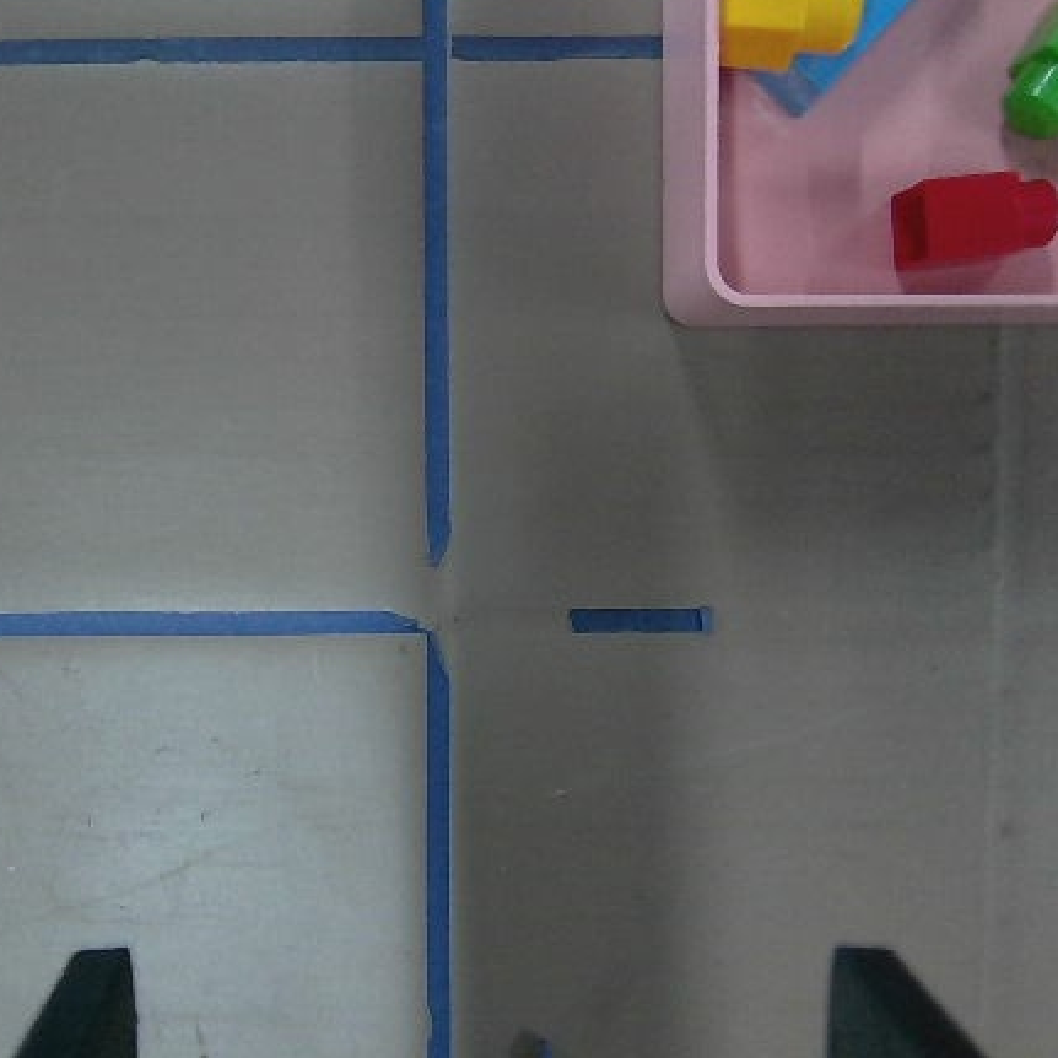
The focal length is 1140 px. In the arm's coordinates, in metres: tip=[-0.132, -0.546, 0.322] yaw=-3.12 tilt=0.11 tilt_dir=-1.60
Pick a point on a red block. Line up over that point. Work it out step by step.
Red block: pixel (992, 214)
Spot straight below the gripper: (433, 687)
Error right in the picture ≈ 0.221 m
Error up in the picture ≈ 0.184 m
Picture right, in the arm's axes = (cos(yaw), sin(yaw)) = (cos(-3.12), sin(-3.12)) = (-1.000, -0.022)
Picture up, in the arm's axes = (-sin(yaw), cos(yaw)) = (0.022, -1.000)
Move = error right · picture right + error up · picture up = 0.221 · (-1.000, -0.022) + 0.184 · (0.022, -1.000) = (-0.217, -0.189) m
Goal = tip + move = (-0.132, -0.546) + (-0.217, -0.189) = (-0.349, -0.735) m
Distance to move = √((-0.217)² + (-0.189)²) = 0.288 m
Lined up before moving (within 0.02 m)? 0.288 ≥ 0.02, so no
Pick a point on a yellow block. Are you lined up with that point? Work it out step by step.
Yellow block: pixel (784, 11)
Spot straight below the gripper: (433, 687)
Error right in the picture ≈ 0.129 m
Error up in the picture ≈ 0.249 m
Picture right, in the arm's axes = (cos(yaw), sin(yaw)) = (cos(-3.12), sin(-3.12)) = (-1.000, -0.022)
Picture up, in the arm's axes = (-sin(yaw), cos(yaw)) = (0.022, -1.000)
Move = error right · picture right + error up · picture up = 0.129 · (-1.000, -0.022) + 0.249 · (0.022, -1.000) = (-0.124, -0.252) m
Goal = tip + move = (-0.132, -0.546) + (-0.124, -0.252) = (-0.256, -0.798) m
Distance to move = √((-0.124)² + (-0.252)²) = 0.281 m
Lined up (within 0.02 m)? 0.281 ≥ 0.02, so no
